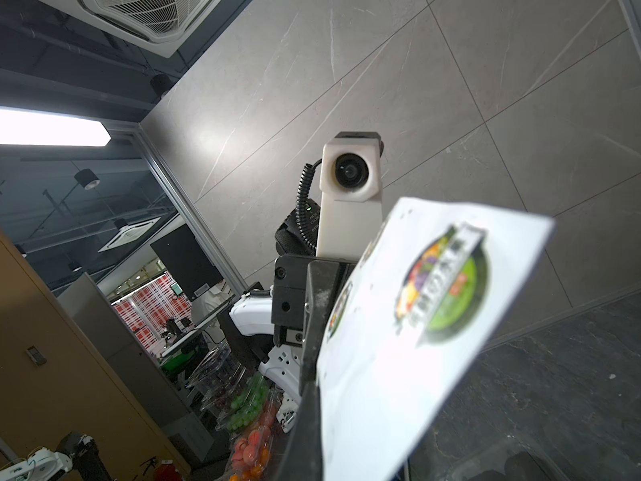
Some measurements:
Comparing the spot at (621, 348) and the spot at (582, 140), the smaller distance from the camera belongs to the spot at (621, 348).
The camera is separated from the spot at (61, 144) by 521 mm.
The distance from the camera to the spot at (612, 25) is 489 mm.
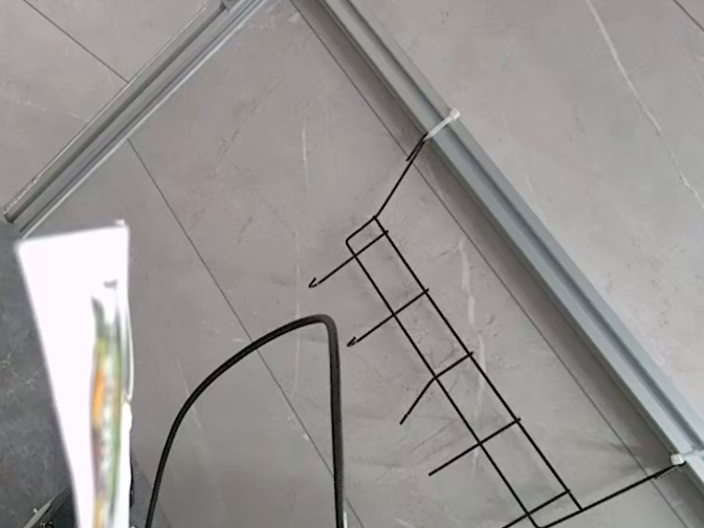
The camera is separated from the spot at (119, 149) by 929 mm.
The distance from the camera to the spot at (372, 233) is 857 mm.
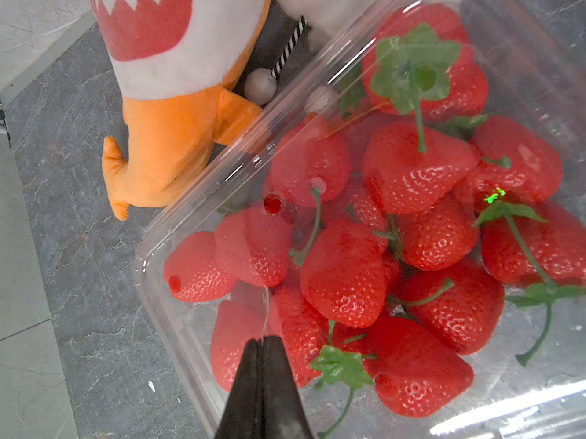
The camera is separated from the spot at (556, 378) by 169 mm.
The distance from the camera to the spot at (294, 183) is 136 mm.
